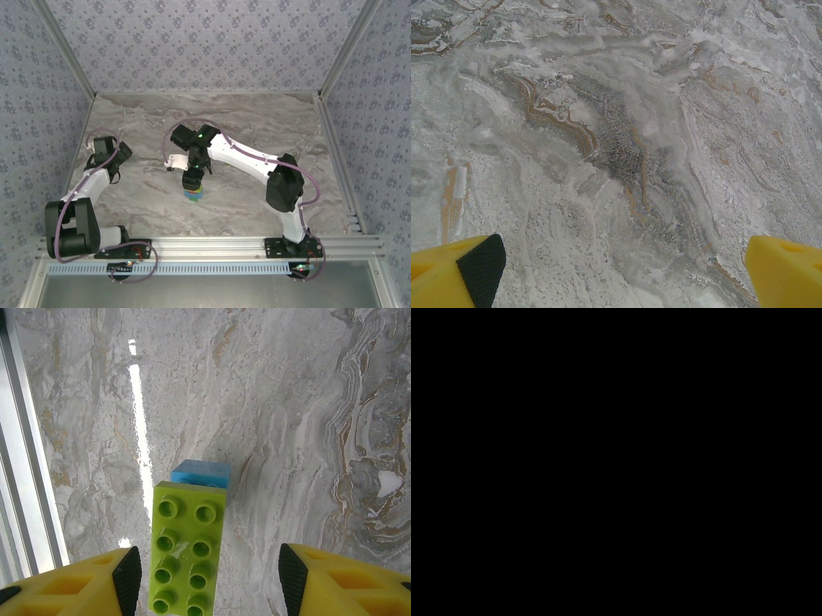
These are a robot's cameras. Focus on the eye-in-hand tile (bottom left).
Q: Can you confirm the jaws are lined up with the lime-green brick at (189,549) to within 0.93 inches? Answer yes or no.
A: Yes.
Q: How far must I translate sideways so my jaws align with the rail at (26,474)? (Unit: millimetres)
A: That's 173 millimetres to the left.
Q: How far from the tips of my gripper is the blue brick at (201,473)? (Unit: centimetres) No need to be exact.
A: roughly 6 centimetres
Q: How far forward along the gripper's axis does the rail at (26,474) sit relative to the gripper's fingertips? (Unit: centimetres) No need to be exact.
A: Estimated 14 centimetres.
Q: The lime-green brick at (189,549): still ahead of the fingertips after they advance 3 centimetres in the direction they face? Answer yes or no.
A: No.
